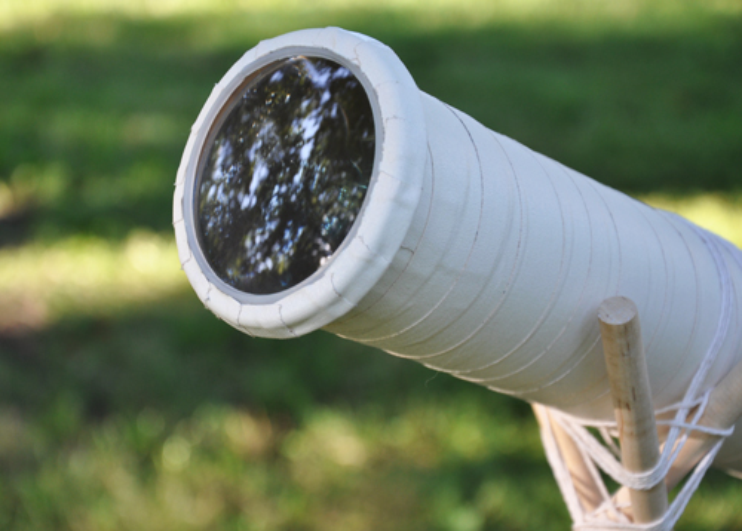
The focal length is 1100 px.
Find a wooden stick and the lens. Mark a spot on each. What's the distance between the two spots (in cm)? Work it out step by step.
Wooden stick: pixel (631, 401), depth ≈ 41.7 cm
Lens: pixel (284, 175), depth ≈ 38.4 cm
Gap in the image plane ≈ 15.4 cm
Depth gap = 41.7 − 38.4 = 3.3 cm
Total distance = √(gap in the image plane² + depth gap²) = √(15.4² + 3.3²) = 15.7 cm
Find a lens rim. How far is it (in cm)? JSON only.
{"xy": [377, 203], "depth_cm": 35.3}
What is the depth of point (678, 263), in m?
0.446
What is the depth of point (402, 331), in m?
0.386
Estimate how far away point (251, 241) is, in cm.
38.7
